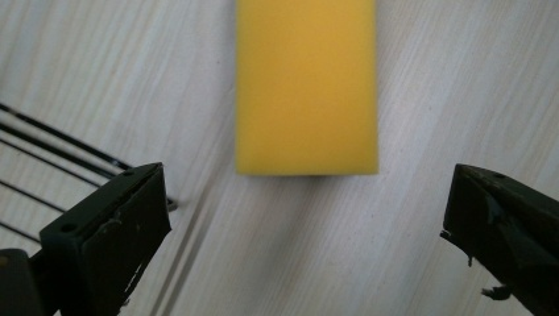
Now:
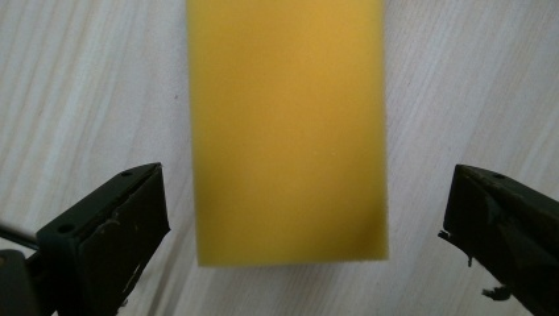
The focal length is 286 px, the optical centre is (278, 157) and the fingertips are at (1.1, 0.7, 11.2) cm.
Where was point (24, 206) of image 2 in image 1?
[96, 142]
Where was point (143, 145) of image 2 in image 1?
[190, 98]
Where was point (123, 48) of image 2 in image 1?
[180, 25]
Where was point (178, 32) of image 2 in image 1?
[222, 14]
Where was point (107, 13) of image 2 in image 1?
[170, 0]
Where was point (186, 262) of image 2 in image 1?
[218, 192]
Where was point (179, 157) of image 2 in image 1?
[218, 108]
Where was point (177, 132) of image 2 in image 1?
[217, 89]
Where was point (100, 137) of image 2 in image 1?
[158, 91]
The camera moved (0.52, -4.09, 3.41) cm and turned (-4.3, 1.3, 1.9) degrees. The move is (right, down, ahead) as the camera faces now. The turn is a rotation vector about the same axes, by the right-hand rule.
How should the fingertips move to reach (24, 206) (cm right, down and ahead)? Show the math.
Match in image 1: (96, 142)
Lens distortion: small
With the camera's turn undone = (96, 142) rotated by (4.3, -1.3, -1.9) degrees = (85, 126)
Parallax in y = 126 − 206 = -80 px
Pixels from centre = 126 − 157 = -31 px
Depth = (focal length × move down − pixels from centre × move ahead) ÷ parallax = (286 × (-4.09) − (-31) × 3.41) ÷ (-80) = (-1169.74 − (-105.71)) ÷ (-80) = -1064.03 ÷ (-80) = 13.3 cm
Right of the camera = (x − centre x) × depth ÷ focal length = (24 − 278) × 13.3 ÷ 286 = -11.8 cm
Down from the camera = (y − centre y) × depth ÷ focal length = (206 − 157) × 13.3 ÷ 286 = 2.3 cm
Offset = (right, down, depth) − fingertips = (-11.8, 2.3, 13.3) − (1.1, 0.7, 11.2) = (-12.9, 1.6, 2.1) cm
Is that point where the fingertips would close? no
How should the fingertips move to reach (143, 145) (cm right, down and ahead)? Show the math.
Match in image 1: (190, 98)
Lens distortion: small
With the camera's turn undone = (190, 98) rotated by (4.3, -1.3, -1.9) degrees = (179, 78)
Parallax in y = 78 − 145 = -67 px
Pixels from centre = 78 − 157 = -79 px
Depth = (focal length × move down − pixels from centre × move ahead) ÷ parallax = (286 × (-4.09) − (-79) × 3.41) ÷ (-67) = (-1169.74 − (-269.39)) ÷ (-67) = -900.35 ÷ (-67) = 13.4 cm
Right of the camera = (x − centre x) × depth ÷ focal length = (143 − 278) × 13.4 ÷ 286 = -6.3 cm
Down from the camera = (y − centre y) × depth ÷ focal length = (145 − 157) × 13.4 ÷ 286 = -0.6 cm
Offset = (right, down, depth) − fingertips = (-6.3, -0.6, 13.4) − (1.1, 0.7, 11.2) = (-7.4, -1.3, 2.2) cm
Is that point where the fingertips would close? no
